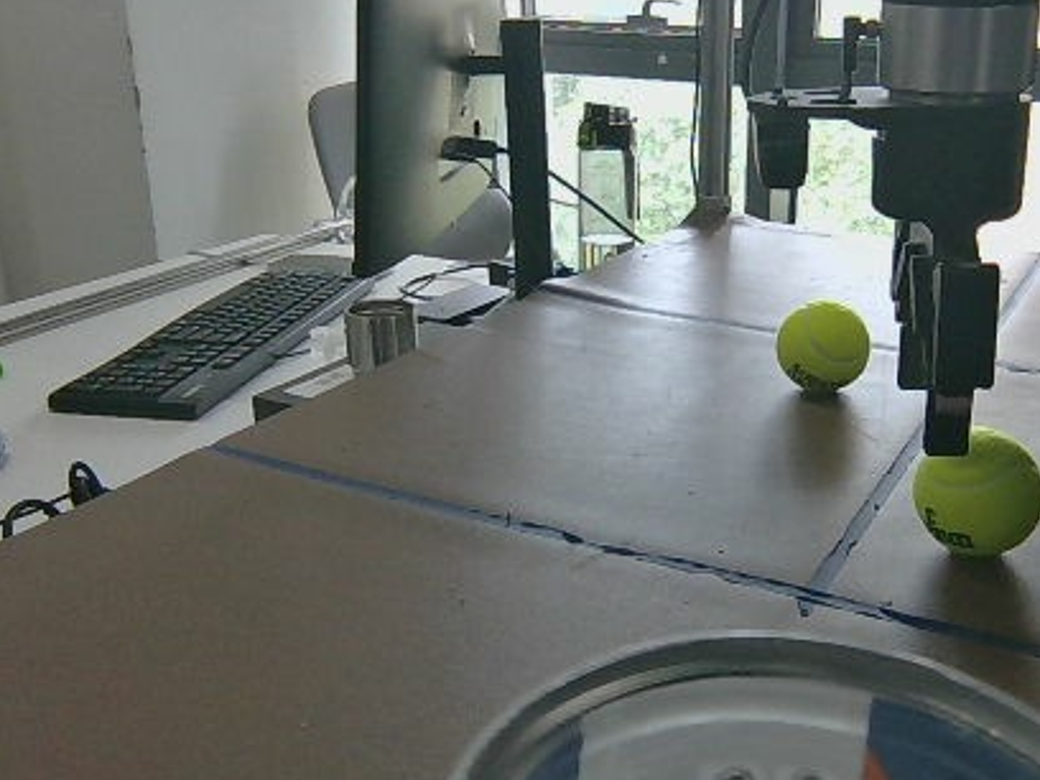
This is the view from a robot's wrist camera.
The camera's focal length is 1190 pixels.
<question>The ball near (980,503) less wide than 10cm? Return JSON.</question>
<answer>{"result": true}</answer>
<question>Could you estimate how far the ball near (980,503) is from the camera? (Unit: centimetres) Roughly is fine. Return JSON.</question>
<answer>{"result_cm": 60}</answer>
